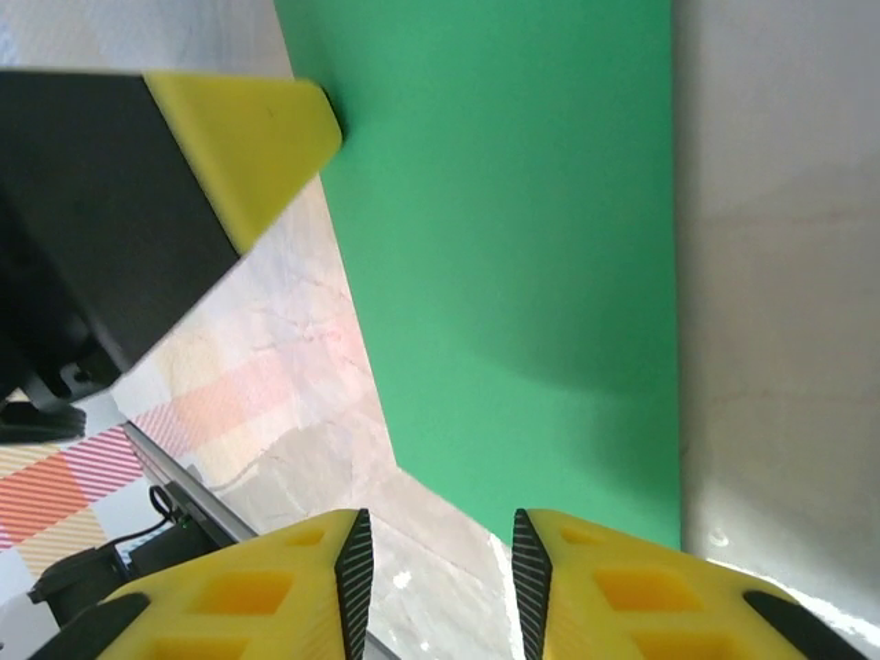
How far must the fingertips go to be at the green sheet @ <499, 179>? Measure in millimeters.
64 mm away.
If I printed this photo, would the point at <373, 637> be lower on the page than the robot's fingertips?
Yes.
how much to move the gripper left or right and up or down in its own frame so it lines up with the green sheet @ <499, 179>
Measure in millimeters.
It's 11 mm to the right and 54 mm up in the gripper's frame.
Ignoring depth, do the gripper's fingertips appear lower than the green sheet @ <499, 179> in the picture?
Yes.
